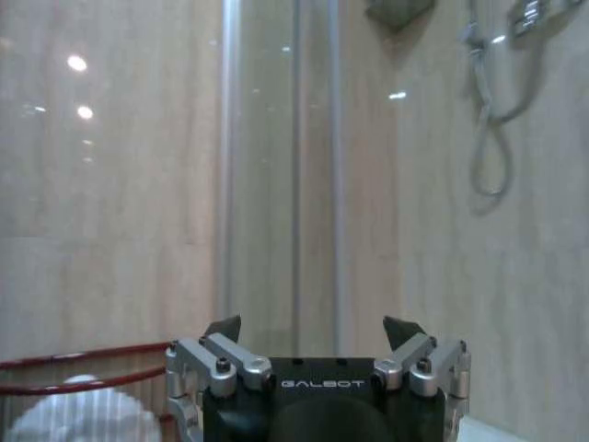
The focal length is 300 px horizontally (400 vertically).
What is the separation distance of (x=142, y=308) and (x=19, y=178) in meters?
0.35

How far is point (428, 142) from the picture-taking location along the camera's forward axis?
1.27 metres

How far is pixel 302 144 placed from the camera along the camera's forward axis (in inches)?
43.05

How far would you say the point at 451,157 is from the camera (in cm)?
118.2

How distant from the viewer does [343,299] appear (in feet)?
3.67

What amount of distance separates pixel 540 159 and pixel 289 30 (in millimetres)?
899

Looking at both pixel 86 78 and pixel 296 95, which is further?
pixel 296 95

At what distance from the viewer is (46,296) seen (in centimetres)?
69.2

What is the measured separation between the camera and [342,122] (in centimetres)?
121.6

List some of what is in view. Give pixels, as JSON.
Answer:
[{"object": "towel", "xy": [74, 414]}]

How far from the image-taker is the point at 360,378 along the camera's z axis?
0.14m

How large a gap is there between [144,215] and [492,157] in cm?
114.4

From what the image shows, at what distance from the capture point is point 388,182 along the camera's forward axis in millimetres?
1308

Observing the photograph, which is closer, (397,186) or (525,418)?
(525,418)

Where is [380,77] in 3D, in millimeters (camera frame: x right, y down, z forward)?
(369, -504, 1359)

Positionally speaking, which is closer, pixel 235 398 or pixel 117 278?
pixel 235 398

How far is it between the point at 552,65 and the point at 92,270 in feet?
4.60

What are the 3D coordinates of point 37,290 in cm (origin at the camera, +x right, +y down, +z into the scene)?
(-60.4, 11.1, 68.5)
